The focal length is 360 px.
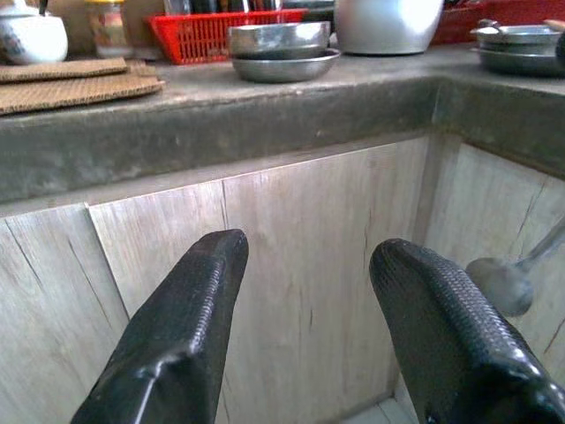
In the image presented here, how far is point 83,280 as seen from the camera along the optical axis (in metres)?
0.434

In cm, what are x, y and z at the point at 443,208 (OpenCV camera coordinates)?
(25.9, -0.3, 58.3)

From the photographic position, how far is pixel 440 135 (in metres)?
0.530

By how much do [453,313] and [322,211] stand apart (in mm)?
462

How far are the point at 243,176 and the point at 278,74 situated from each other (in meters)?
0.137

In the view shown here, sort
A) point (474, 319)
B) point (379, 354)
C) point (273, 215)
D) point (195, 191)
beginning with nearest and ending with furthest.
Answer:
point (474, 319) < point (195, 191) < point (273, 215) < point (379, 354)

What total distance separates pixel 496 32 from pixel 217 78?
38.3 cm

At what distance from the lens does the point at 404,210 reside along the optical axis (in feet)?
1.945

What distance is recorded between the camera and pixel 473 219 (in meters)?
0.534

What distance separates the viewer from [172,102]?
1.288 feet

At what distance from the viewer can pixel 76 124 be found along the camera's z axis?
1.161 ft

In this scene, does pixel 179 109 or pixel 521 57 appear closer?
pixel 179 109

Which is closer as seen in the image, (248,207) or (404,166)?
(248,207)

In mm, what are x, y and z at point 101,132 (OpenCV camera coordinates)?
(-187, -78, 364)

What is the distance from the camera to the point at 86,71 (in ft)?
1.754

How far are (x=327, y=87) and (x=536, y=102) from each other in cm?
23.3

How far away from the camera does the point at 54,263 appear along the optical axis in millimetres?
411

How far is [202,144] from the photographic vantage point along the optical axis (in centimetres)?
40.9

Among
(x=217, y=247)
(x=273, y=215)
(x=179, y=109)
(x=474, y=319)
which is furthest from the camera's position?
(x=273, y=215)

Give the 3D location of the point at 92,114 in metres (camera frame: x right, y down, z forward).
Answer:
(-0.194, -0.096, 0.360)

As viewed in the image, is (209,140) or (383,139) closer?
(209,140)

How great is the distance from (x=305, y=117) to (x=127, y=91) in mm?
204

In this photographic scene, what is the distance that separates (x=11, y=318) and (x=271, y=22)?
2.095ft
